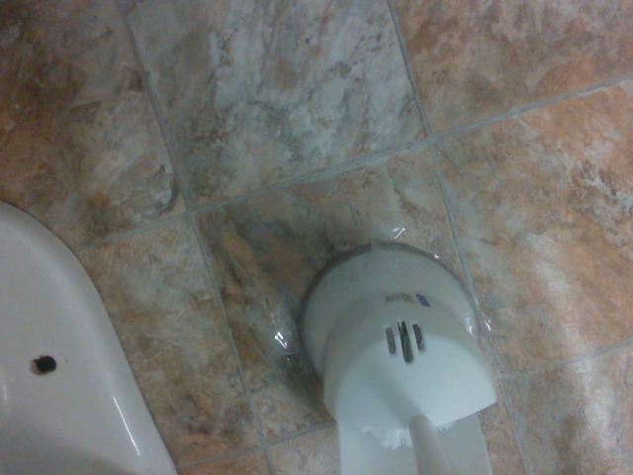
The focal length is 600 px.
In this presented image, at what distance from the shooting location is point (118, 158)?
461 mm

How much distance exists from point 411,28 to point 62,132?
27.3 cm

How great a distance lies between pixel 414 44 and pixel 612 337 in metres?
0.268

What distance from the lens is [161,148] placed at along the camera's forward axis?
1.509 feet

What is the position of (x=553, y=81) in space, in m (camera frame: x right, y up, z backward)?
(0.173, 0.110, -0.443)

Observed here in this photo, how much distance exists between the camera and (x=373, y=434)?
1.171 ft

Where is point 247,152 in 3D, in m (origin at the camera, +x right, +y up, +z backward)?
(-0.053, 0.060, -0.457)

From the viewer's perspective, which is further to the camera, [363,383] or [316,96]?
[316,96]

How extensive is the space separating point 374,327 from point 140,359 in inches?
9.30

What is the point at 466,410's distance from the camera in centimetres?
29.9

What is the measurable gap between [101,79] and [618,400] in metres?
0.464

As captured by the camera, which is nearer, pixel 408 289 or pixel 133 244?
pixel 408 289

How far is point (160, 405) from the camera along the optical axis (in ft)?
1.588

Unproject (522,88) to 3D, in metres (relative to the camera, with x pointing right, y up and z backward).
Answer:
(0.151, 0.105, -0.443)

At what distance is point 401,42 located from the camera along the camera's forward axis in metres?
0.442

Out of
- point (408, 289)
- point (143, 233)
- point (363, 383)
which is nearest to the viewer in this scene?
point (363, 383)

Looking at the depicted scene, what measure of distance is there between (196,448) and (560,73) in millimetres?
402

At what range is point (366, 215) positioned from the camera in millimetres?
461

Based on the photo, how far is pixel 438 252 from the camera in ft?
1.516

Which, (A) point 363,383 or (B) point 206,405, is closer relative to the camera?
(A) point 363,383

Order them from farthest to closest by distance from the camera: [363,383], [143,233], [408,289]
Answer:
[143,233] > [408,289] > [363,383]

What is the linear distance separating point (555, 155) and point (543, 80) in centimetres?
5.6

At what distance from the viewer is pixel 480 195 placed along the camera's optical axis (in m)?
0.454
